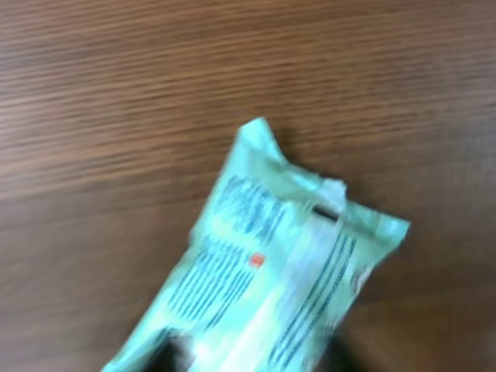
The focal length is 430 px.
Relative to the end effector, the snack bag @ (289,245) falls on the right.
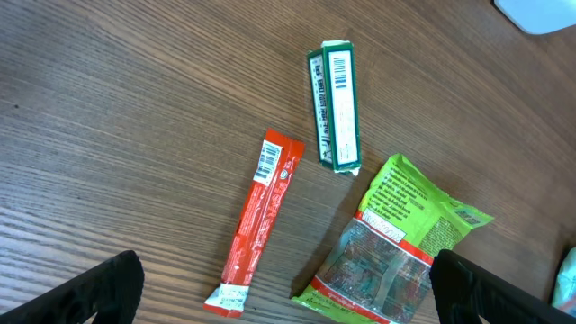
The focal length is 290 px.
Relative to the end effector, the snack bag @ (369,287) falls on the right.
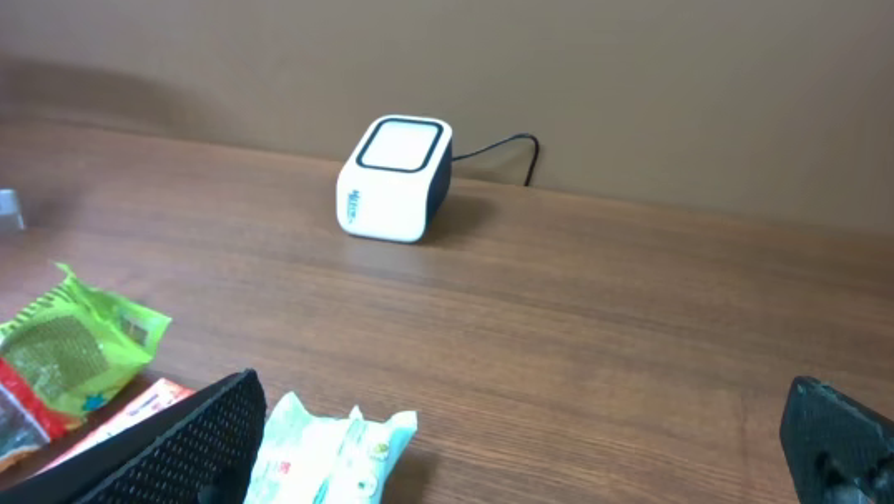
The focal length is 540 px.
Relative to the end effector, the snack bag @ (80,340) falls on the left.
